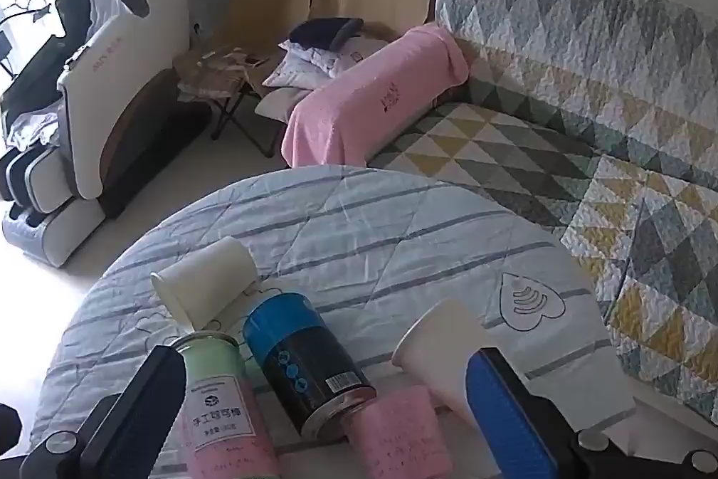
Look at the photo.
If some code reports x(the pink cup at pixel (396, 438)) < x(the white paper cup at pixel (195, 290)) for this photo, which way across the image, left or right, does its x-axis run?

left

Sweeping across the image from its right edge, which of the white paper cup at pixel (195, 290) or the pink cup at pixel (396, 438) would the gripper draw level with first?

the pink cup

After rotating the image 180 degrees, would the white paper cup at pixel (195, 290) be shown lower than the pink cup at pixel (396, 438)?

yes

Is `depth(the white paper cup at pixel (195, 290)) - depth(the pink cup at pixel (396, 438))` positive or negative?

positive

